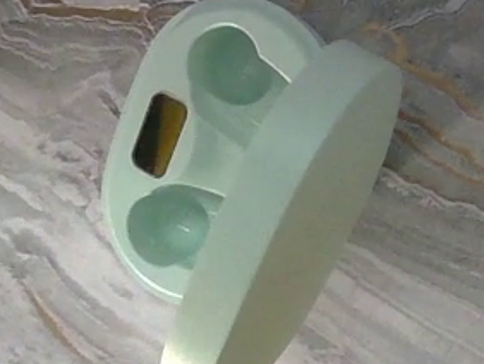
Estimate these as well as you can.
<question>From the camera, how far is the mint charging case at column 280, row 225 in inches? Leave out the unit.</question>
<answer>3.2</answer>
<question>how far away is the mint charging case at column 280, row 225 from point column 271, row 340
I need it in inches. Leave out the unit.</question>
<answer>1.2</answer>
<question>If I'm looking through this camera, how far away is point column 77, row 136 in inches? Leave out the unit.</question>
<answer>6.2</answer>
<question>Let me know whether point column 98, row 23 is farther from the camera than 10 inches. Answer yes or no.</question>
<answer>No</answer>
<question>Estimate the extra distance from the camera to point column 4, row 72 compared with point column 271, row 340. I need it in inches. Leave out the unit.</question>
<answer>2.4</answer>
